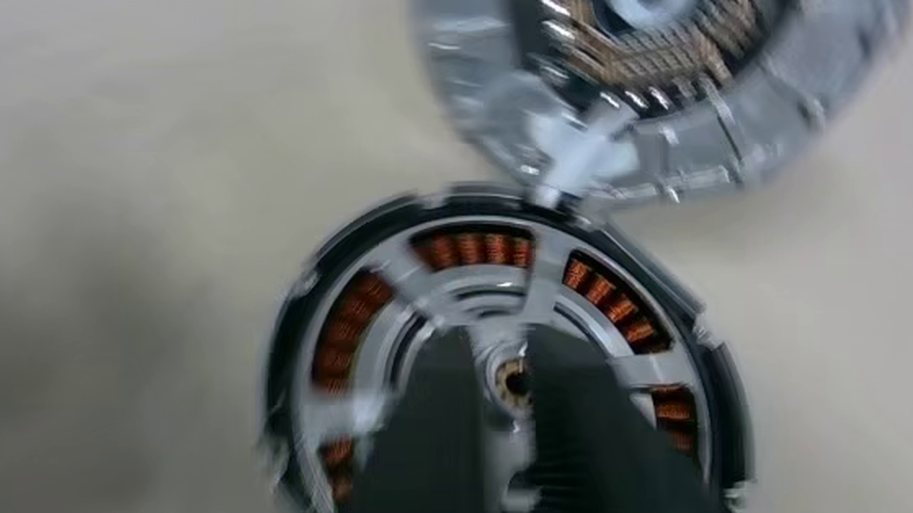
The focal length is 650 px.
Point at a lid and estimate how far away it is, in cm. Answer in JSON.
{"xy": [636, 41], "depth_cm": 12.9}
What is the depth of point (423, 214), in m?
0.133
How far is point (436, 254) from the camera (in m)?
0.131
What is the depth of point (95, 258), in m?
0.147
